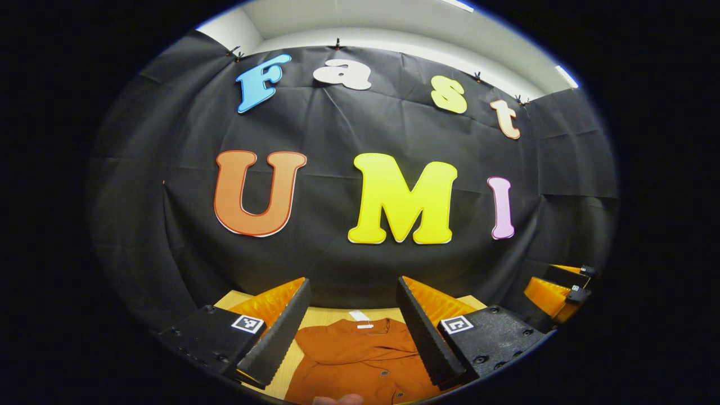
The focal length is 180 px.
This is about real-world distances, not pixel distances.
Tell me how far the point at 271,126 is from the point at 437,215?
66.5 cm

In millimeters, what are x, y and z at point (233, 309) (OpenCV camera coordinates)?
(-73, 69, 69)

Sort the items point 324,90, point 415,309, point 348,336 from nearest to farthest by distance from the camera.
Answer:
point 415,309 < point 348,336 < point 324,90

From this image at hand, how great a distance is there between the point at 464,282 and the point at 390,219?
0.450 m

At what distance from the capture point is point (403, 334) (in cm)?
43.5

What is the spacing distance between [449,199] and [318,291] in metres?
0.556

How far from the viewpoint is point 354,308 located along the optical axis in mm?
575

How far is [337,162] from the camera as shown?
1.748 feet

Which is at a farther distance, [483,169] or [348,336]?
[483,169]

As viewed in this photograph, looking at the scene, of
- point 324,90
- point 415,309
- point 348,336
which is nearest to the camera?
point 415,309

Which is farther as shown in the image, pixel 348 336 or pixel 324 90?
pixel 324 90

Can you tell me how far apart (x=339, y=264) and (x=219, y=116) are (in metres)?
0.807

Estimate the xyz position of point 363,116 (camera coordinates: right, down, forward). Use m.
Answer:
(0.019, -0.352, 0.541)

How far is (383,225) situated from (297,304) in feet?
1.458

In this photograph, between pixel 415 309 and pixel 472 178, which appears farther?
pixel 472 178

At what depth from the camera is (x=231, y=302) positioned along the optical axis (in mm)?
464

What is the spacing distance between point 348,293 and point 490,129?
3.169ft

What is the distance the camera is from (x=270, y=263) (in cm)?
50.9

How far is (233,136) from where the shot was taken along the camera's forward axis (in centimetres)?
50.5

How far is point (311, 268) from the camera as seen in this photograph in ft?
1.699

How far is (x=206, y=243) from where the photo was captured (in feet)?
1.576

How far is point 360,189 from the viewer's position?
0.531 m

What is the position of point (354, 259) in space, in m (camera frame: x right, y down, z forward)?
(-0.012, 0.178, 0.521)
